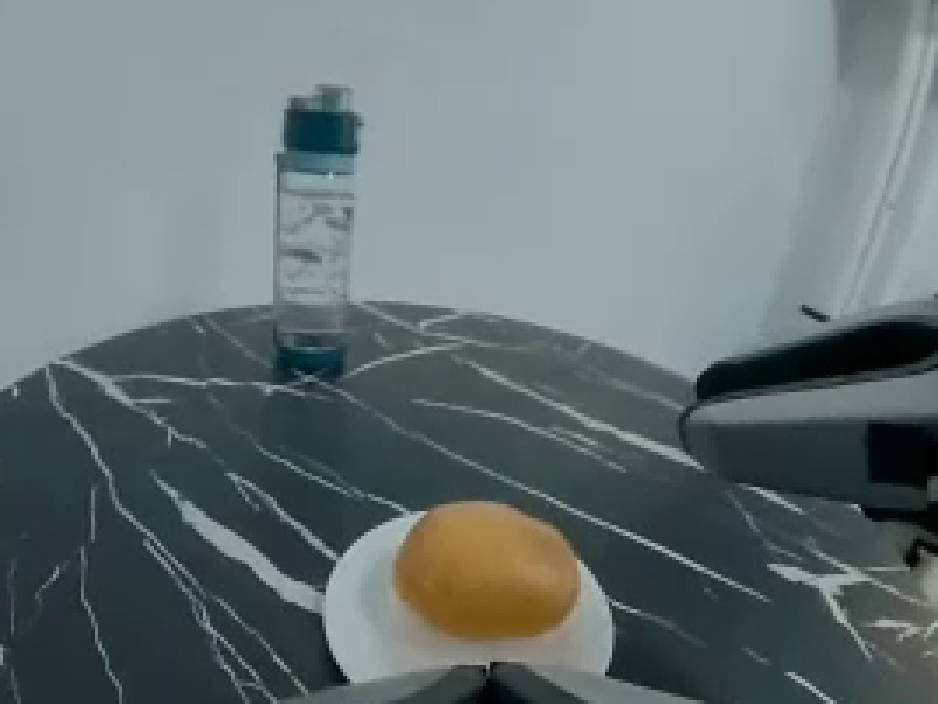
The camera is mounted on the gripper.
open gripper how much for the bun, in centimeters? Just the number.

9.0

